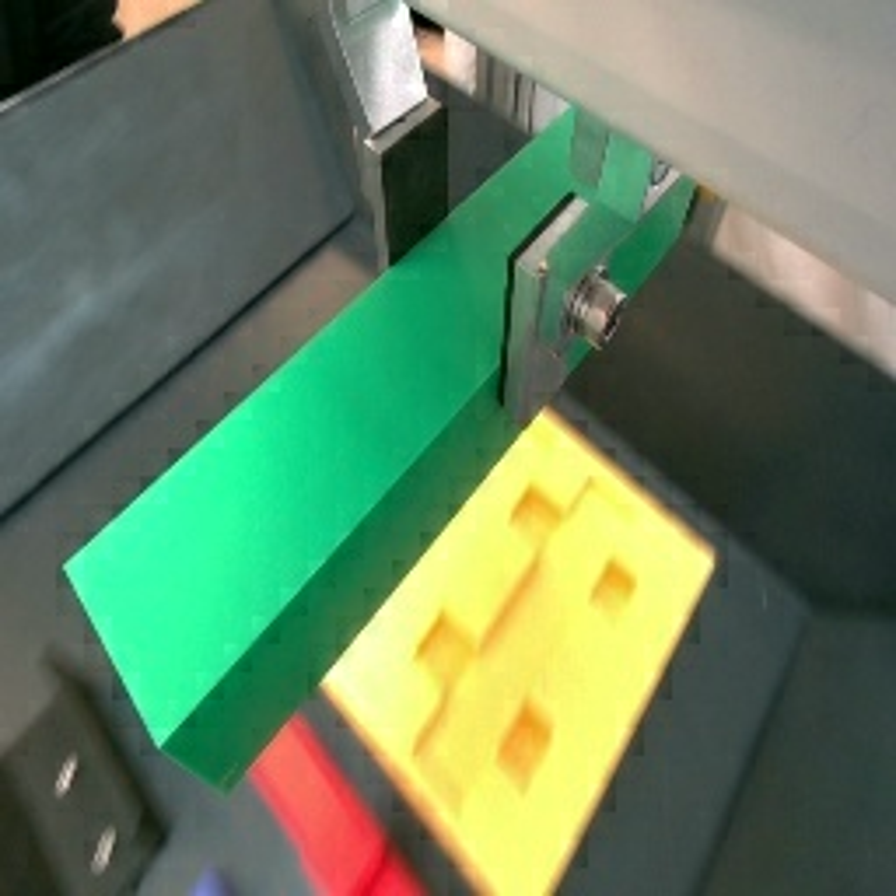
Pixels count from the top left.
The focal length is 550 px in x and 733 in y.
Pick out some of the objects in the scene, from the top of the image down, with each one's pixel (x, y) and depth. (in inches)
- yellow board with recesses: [502, 687], 14.2 in
- red block: [341, 848], 11.7 in

